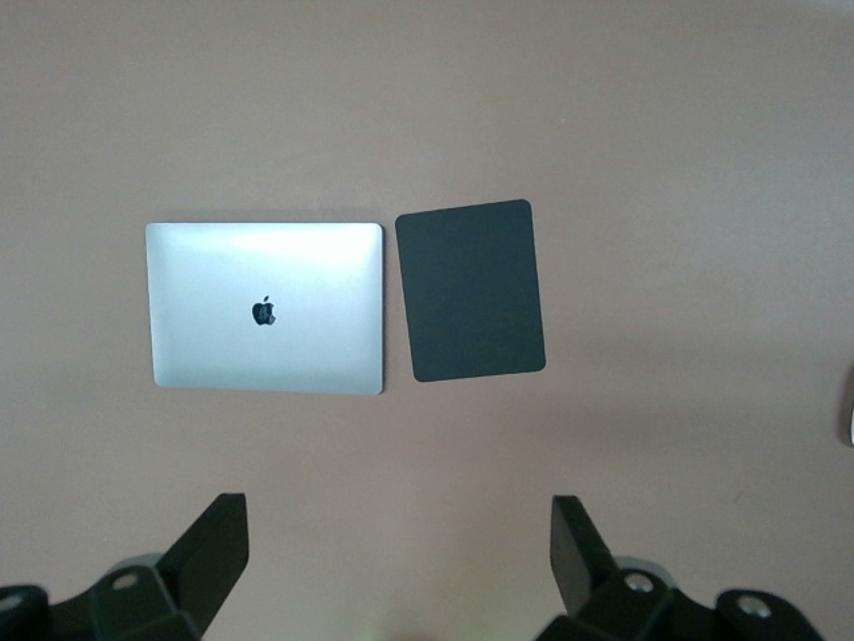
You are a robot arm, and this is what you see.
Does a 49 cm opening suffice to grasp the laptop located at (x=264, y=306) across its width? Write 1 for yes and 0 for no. 1
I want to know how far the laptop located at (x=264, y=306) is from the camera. Approx. 64.8 cm.
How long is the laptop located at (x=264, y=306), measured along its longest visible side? Approx. 30.3 cm.
